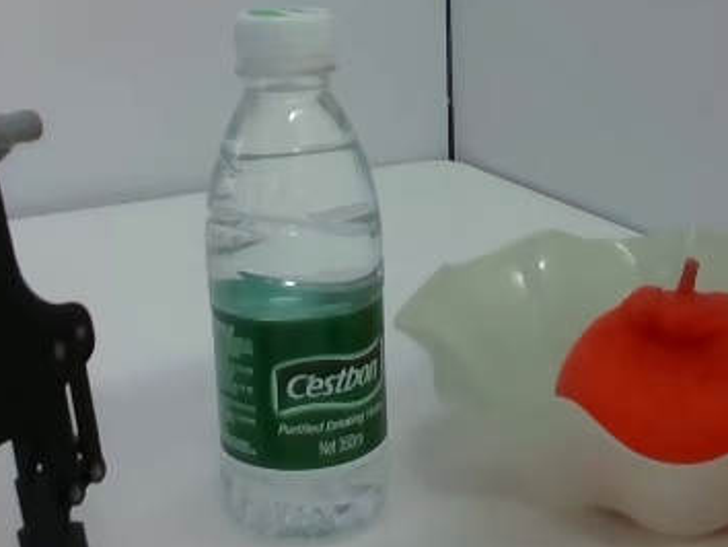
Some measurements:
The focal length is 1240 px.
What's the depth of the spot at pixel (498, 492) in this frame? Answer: That's 460 mm.
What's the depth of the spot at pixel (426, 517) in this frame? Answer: That's 446 mm.
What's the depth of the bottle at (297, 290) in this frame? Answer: That's 402 mm.
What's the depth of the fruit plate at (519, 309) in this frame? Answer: That's 540 mm.
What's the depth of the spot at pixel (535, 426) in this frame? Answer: That's 405 mm.
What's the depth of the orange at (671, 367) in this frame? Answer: That's 429 mm.
